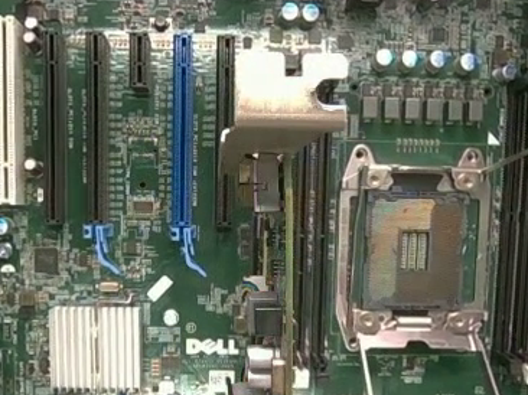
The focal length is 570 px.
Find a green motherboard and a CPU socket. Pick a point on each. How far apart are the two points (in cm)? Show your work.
Green motherboard: pixel (419, 117), depth ≈ 27.8 cm
CPU socket: pixel (411, 222), depth ≈ 28.2 cm
Difference across the image ≈ 5.2 cm
Depth difference = 28.2 - 27.8 = 0.4 cm
Distance = √(difference across the image² + depth difference²) = √(5.2² + 0.4²) = 5.2 cm
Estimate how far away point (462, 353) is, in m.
0.292
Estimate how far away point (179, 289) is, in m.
0.284
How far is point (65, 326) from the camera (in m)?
0.277
